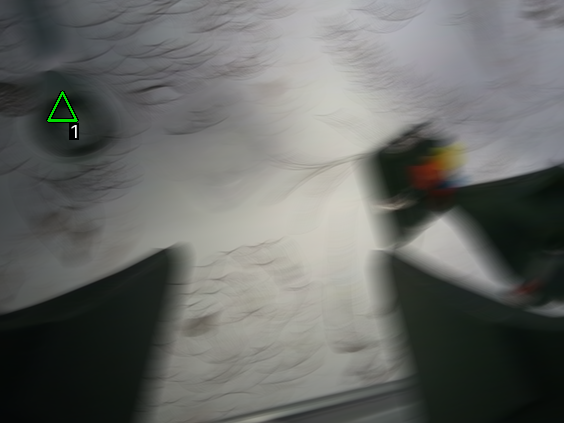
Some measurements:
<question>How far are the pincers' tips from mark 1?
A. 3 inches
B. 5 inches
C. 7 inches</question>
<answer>B</answer>
